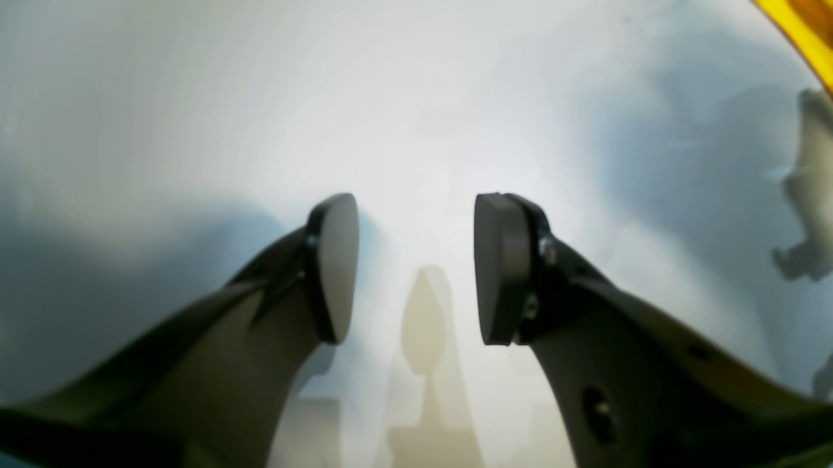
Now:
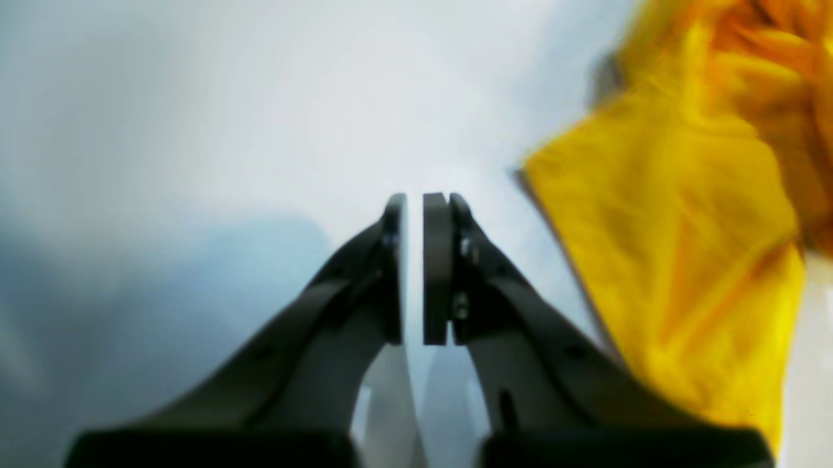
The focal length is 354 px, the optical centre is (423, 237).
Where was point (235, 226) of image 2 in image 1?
[361, 107]
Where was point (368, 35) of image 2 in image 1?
out of view
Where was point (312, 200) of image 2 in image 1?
[432, 84]
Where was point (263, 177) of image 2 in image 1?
[385, 62]
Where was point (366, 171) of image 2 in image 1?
[483, 57]
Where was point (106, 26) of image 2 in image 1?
out of view
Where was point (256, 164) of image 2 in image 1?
[378, 50]
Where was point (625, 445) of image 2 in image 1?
on the gripper
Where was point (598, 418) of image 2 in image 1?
on the gripper
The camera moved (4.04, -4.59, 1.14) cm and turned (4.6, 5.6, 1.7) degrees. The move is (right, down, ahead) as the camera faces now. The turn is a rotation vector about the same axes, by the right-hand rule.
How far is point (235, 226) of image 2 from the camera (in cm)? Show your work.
Match in image 1: (361, 107)
Lens distortion: small
Corrected for the turn = (361, 107) rotated by (-4.6, -5.6, -1.7) degrees = (323, 138)
Disparity in x = 323 - 235 = 88 px
Pixels from centre = 323 - 423 = -100 px
Depth = (focal length * move right - pixels from centre * move ahead) / disparity = (354 * 4.04 - (-100) * 1.14) / 88 = (1430.16 - (-114)) / 88 = 1544.16 / 88 = 17.5 cm
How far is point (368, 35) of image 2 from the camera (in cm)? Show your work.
Match in image 1: out of view, so can't triangulate
Depth ~ 20.7 cm
